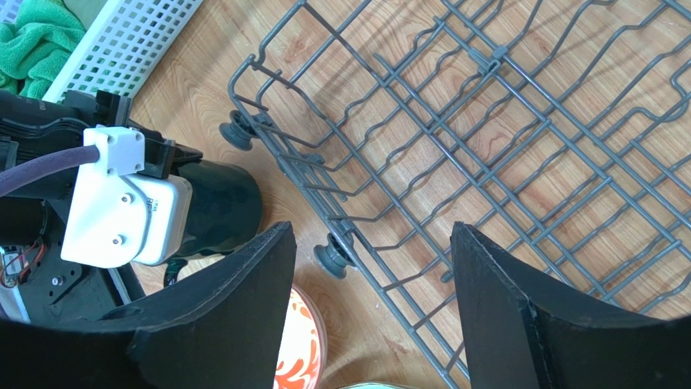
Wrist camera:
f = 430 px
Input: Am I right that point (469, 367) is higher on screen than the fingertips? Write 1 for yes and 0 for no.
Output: 0
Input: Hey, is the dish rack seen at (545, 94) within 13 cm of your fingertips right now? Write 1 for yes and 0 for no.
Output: 0
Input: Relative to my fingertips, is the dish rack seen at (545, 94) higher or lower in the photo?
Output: higher
